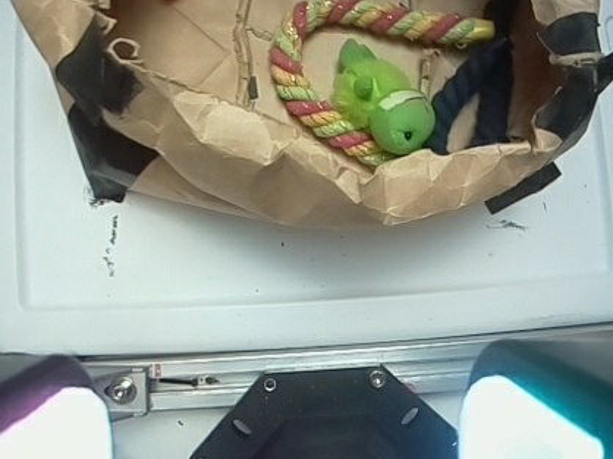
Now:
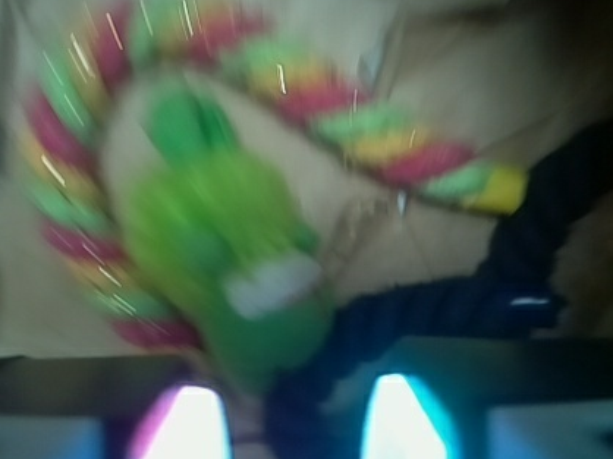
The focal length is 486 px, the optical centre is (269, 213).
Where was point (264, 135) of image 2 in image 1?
[370, 43]
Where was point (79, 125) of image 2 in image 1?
[298, 60]
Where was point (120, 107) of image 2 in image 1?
[305, 50]
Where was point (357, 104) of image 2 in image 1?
[405, 14]
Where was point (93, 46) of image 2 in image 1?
[295, 25]
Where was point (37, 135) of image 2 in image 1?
[275, 69]
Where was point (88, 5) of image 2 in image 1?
[279, 12]
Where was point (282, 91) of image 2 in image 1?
[373, 18]
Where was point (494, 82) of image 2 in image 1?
out of view
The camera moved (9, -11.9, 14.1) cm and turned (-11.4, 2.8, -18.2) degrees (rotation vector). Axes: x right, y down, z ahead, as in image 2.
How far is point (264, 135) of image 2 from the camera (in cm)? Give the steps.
Same point in image 1: (370, 43)
Lens distortion: small
With the camera's turn undone = (370, 43) rotated by (11.4, -2.8, 18.2) degrees = (421, -29)
Parallax in y = -29 - 135 = -164 px
Pixels from centre = -29 - 213 = -242 px
Depth = (focal length * move down - pixels from centre * move ahead) / parallax = (486 * (-11.9) - (-242) * 14.1) / (-164) = (-5783.4 - (-3412.2)) / (-164) = -2371.2 / (-164) = 14.5 cm
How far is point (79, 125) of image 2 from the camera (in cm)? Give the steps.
Same point in image 1: (298, 60)
Lens distortion: small
With the camera's turn undone = (298, 60) rotated by (11.4, -2.8, 18.2) degrees = (342, -37)
Parallax in x = 342 - 79 = 263 px
Pixels from centre = 342 - 269 = 73 px
Depth = (focal length * move right - pixels from centre * move ahead) / parallax = (486 * 9 - 73 * 14.1) / 263 = (4374 - 1029.3) / 263 = 3344.7 / 263 = 12.7 cm
